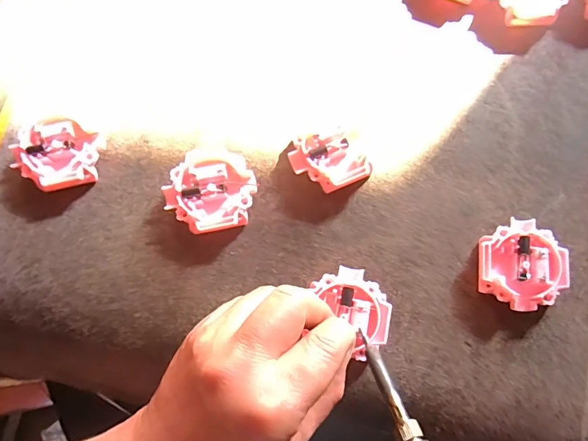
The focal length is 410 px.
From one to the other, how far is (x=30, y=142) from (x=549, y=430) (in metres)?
0.365

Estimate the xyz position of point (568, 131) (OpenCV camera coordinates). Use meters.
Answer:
(0.187, -0.060, 0.275)

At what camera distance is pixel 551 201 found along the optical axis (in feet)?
0.859

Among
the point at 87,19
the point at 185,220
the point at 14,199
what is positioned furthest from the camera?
the point at 87,19

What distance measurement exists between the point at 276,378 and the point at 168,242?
132 mm

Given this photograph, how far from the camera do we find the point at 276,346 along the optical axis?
0.603 ft

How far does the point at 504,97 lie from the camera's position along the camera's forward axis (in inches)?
11.25

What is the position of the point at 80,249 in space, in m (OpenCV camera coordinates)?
(-0.133, 0.020, 0.272)

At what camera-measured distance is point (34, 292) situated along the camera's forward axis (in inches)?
10.50

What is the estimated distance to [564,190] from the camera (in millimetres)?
263

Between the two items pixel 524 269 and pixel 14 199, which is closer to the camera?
pixel 524 269

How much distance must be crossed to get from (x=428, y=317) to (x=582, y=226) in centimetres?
12.0

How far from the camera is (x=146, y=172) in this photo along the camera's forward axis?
0.287 meters

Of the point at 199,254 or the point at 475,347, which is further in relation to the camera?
the point at 199,254

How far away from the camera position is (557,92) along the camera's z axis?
286 millimetres

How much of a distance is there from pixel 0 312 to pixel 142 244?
98mm

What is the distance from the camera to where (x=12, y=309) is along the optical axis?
269mm

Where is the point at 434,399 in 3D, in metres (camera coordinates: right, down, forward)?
(0.084, 0.108, 0.230)

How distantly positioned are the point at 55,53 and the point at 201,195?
0.166 m

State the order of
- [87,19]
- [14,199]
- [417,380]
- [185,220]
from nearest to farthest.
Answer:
[417,380] → [185,220] → [14,199] → [87,19]

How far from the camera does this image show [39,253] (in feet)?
0.899

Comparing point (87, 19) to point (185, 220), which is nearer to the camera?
point (185, 220)

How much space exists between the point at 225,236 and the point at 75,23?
204 mm
